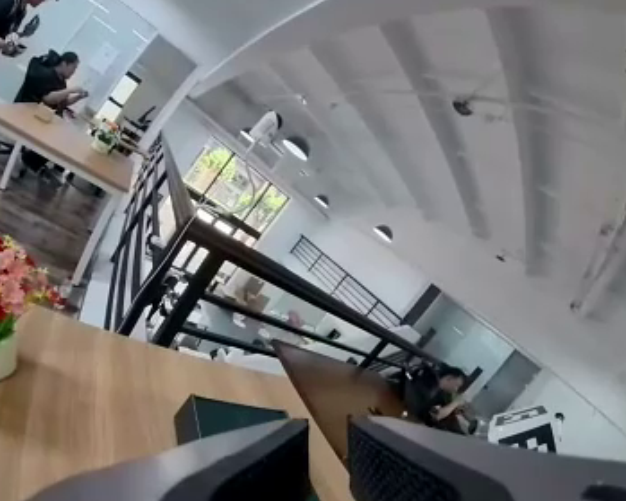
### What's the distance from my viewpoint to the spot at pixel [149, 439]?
1.2 ft

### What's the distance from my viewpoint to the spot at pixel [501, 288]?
16.3 ft

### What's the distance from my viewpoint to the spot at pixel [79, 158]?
4.2 ft

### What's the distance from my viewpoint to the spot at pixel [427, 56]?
8.9 ft

